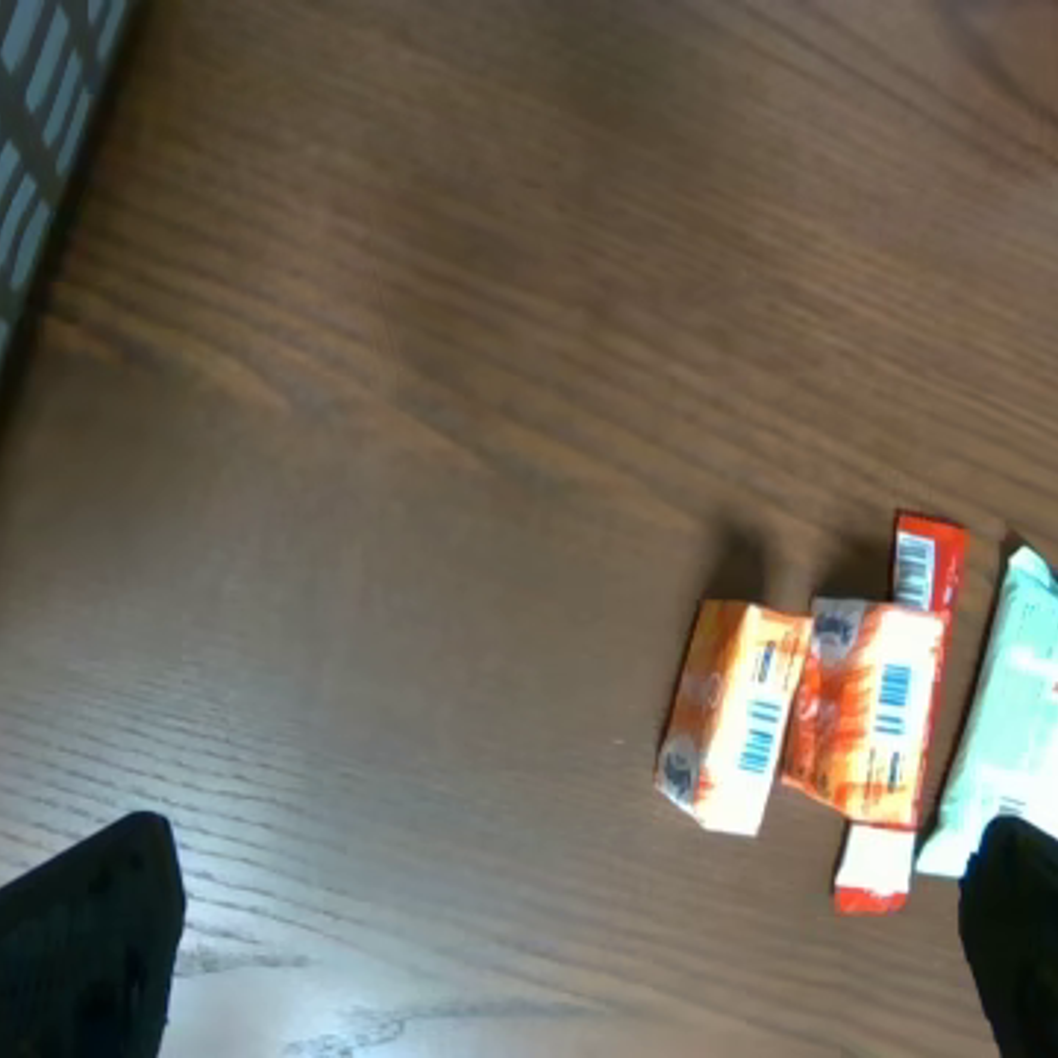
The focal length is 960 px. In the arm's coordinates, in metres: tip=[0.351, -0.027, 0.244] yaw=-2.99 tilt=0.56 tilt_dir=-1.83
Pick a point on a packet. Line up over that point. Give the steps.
Packet: at (739, 686)
Where the gripper would land: (388, 659)
Offset right in the picture ≈ 0.110 m
Offset up in the picture ≈ -0.005 m
Picture right, in the arm's axes = (cos(yaw), sin(yaw)) = (cos(-2.99), sin(-2.99)) = (-0.989, -0.151)
Picture up, in the arm's axes = (-sin(yaw), cos(yaw)) = (0.151, -0.989)
Move = offset right · picture right + offset up · picture up = 0.110 · (-0.989, -0.151) + (-0.005) · (0.151, -0.989) = (-0.110, -0.012) m
New position = tip + move = (0.351, -0.027) + (-0.110, -0.012) = (0.241, -0.039) m
Distance to move = √((-0.110)² + (-0.012)²) = 0.111 m
Lined up already (within 0.02 m)? 0.111 ≥ 0.02, so no
